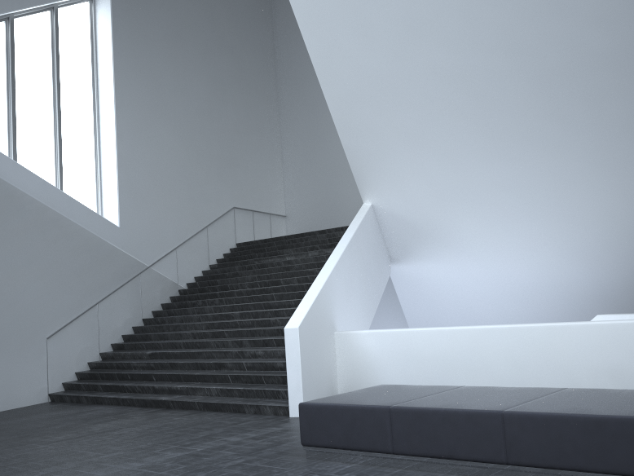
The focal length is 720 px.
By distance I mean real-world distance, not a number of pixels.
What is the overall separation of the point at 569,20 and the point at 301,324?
5.61 m

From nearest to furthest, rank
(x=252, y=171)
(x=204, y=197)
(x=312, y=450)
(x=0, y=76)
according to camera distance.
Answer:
1. (x=312, y=450)
2. (x=0, y=76)
3. (x=204, y=197)
4. (x=252, y=171)

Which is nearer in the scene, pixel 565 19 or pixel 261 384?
pixel 565 19

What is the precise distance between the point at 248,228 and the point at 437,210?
900 cm

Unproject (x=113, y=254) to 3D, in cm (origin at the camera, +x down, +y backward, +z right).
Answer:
(39, -1691, -472)

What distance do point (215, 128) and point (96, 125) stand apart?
15.0ft

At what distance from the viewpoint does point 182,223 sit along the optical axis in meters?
19.5

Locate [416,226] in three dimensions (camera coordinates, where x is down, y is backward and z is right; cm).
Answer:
(-24, -1582, 219)

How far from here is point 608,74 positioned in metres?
9.93

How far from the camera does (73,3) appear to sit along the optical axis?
1730 cm

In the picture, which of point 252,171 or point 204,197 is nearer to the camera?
point 204,197

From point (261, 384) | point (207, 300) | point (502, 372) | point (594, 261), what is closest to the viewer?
point (502, 372)

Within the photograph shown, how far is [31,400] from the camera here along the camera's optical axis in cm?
1436

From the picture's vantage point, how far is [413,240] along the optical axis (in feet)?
53.6

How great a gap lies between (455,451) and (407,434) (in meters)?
0.50

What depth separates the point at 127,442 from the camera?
929 centimetres

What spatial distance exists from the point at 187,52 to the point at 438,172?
9.84 metres

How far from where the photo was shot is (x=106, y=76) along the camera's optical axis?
17620 millimetres

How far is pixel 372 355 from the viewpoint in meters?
11.6

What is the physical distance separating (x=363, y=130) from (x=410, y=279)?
5.22 meters

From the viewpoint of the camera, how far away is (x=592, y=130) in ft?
35.8

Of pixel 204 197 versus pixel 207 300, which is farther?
pixel 204 197

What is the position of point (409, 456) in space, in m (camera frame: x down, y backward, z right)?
(2.17, -7.23, 0.92)
